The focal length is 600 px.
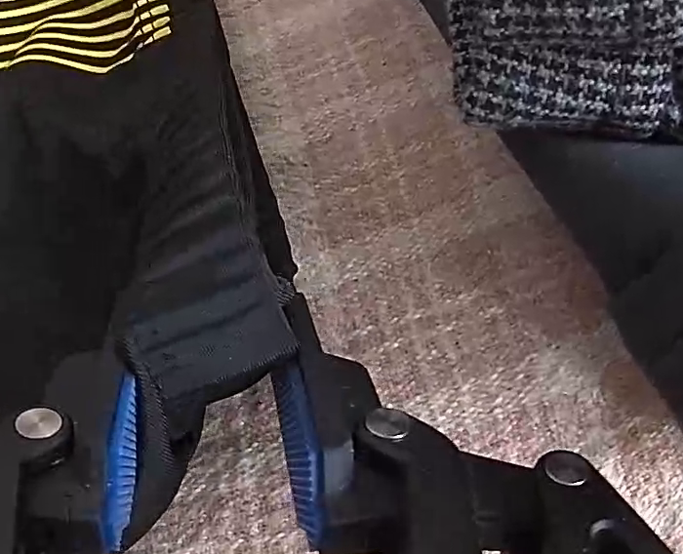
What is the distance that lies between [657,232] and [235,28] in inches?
5.98

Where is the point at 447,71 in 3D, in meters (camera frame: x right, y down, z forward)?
(0.030, -0.053, 0.153)

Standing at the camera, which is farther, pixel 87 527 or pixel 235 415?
pixel 235 415

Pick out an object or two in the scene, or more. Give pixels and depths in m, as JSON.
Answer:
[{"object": "beige woven blanket", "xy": [395, 283], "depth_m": 0.137}]

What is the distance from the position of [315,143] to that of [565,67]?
3.44 inches

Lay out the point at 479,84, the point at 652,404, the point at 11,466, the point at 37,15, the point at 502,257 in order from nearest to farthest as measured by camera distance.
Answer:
the point at 11,466, the point at 479,84, the point at 652,404, the point at 502,257, the point at 37,15

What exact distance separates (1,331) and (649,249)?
5.96 inches

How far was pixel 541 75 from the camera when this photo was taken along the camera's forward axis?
80mm

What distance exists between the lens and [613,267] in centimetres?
8.3

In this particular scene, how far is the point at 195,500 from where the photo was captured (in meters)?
0.129

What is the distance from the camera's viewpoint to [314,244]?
0.146 meters

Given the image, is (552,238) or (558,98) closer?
(558,98)

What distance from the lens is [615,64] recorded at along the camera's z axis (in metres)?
0.077

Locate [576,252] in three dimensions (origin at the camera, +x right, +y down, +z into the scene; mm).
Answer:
(53, -3, 127)

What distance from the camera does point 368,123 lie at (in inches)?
6.08

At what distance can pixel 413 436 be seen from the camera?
79mm

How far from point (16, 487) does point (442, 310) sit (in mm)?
94

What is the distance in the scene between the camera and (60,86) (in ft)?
0.550
